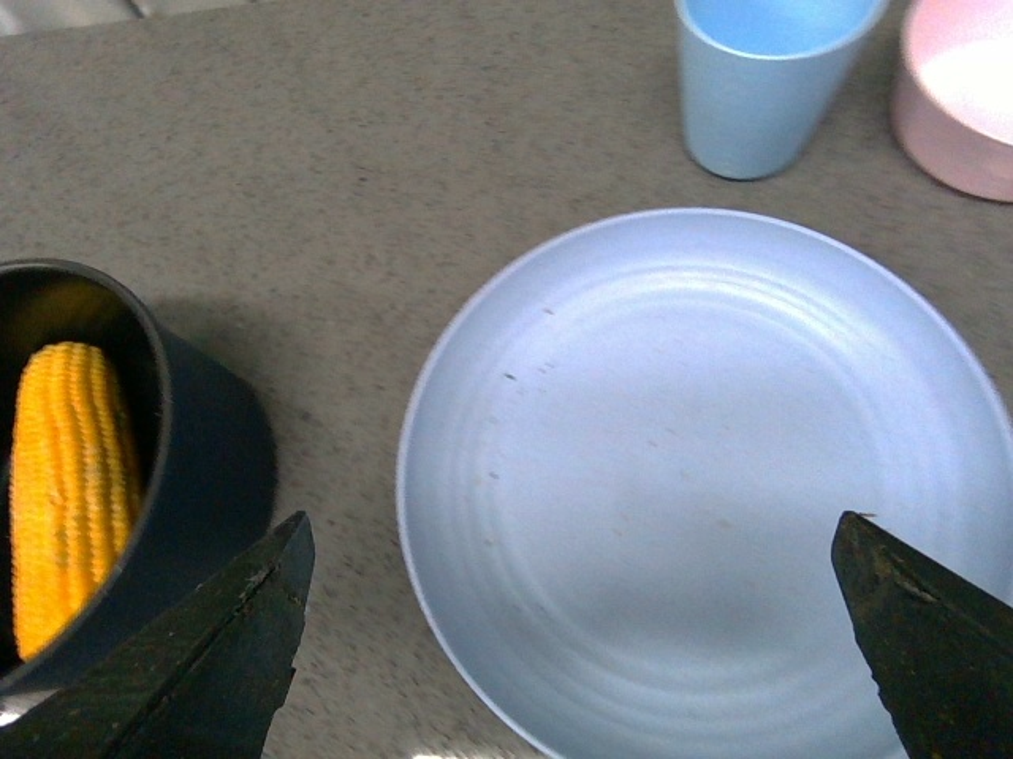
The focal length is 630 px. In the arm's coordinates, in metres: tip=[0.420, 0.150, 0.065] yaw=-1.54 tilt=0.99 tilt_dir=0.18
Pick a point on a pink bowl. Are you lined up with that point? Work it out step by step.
Pink bowl: pixel (966, 95)
Where the gripper would land, going straight down: (612, 622)
Offset right in the picture ≈ 0.181 m
Offset up in the picture ≈ 0.236 m
Picture right, in the arm's axes = (cos(yaw), sin(yaw)) = (cos(-1.54), sin(-1.54)) = (0.031, -1.000)
Picture up, in the arm's axes = (-sin(yaw), cos(yaw)) = (1.000, 0.031)
Move = offset right × picture right + offset up × picture up = 0.181 × (0.031, -1.000) + 0.236 × (1.000, 0.031) = (0.242, -0.174) m
New position = tip + move = (0.420, 0.150) + (0.242, -0.174) = (0.662, -0.024) m
Length of the move = √(0.242² + (-0.174)²) = 0.298 m
Lined up (within 0.02 m)? 0.298 ≥ 0.02, so no
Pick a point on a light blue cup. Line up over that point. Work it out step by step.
Light blue cup: pixel (760, 81)
Where the gripper would land, going straight down: (612, 622)
Offset right in the picture ≈ 0.072 m
Offset up in the picture ≈ 0.190 m
Picture right, in the arm's axes = (cos(yaw), sin(yaw)) = (cos(-1.54), sin(-1.54)) = (0.031, -1.000)
Picture up, in the arm's axes = (-sin(yaw), cos(yaw)) = (1.000, 0.031)
Move = offset right × picture right + offset up × picture up = 0.072 × (0.031, -1.000) + 0.190 × (1.000, 0.031) = (0.192, -0.066) m
New position = tip + move = (0.420, 0.150) + (0.192, -0.066) = (0.612, 0.084) m
Length of the move = √(0.192² + (-0.066)²) = 0.203 m
Already lined up (within 0.02 m)? 0.203 ≥ 0.02, so no
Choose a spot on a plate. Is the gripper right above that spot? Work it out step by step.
Plate: pixel (697, 476)
Where the gripper would land, going straight down: (612, 622)
Offset right in the picture ≈ 0.038 m
Offset up in the picture ≈ 0.055 m
Picture right, in the arm's axes = (cos(yaw), sin(yaw)) = (cos(-1.54), sin(-1.54)) = (0.031, -1.000)
Picture up, in the arm's axes = (-sin(yaw), cos(yaw)) = (1.000, 0.031)
Move = offset right × picture right + offset up × picture up = 0.038 × (0.031, -1.000) + 0.055 × (1.000, 0.031) = (0.056, -0.036) m
New position = tip + move = (0.420, 0.150) + (0.056, -0.036) = (0.476, 0.114) m
Length of the move = √(0.056² + (-0.036)²) = 0.067 m
Lined up (within 0.02 m)? 0.067 ≥ 0.02, so no
